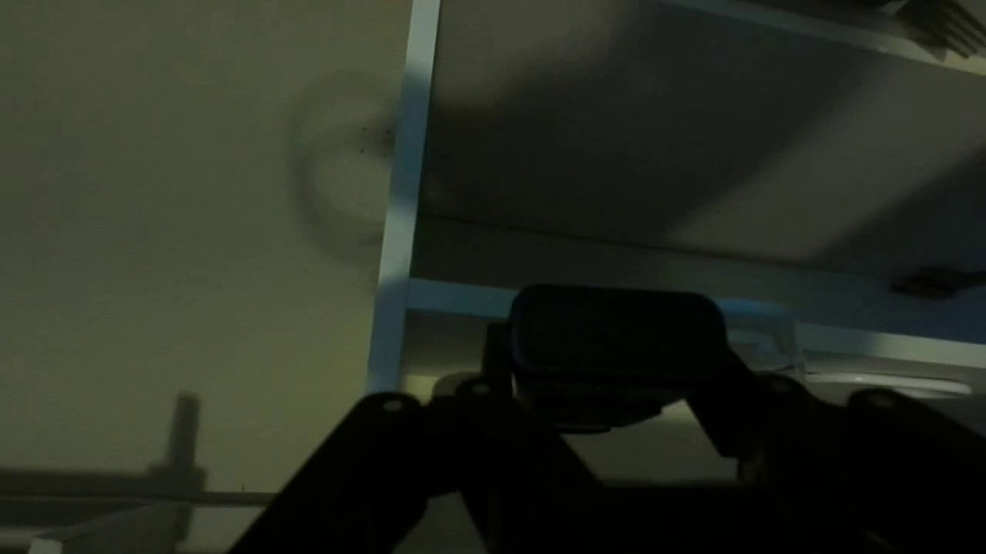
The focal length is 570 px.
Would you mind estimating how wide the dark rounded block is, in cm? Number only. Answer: 2.2
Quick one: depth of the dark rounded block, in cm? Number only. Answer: 13.0
